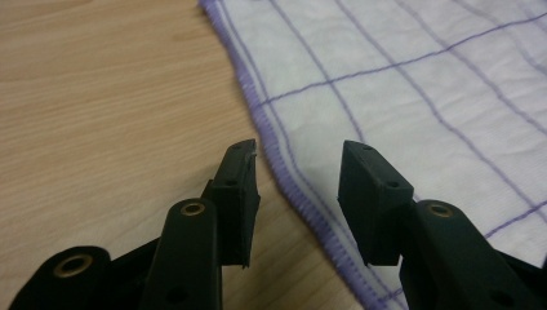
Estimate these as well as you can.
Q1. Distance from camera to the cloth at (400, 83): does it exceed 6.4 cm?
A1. Yep.

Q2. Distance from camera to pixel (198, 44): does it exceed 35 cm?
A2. Nope.

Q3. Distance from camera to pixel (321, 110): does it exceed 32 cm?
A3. Nope.

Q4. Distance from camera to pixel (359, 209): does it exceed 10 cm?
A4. Nope.

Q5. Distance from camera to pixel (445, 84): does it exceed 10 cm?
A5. Yep.

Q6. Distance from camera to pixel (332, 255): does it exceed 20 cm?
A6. Nope.

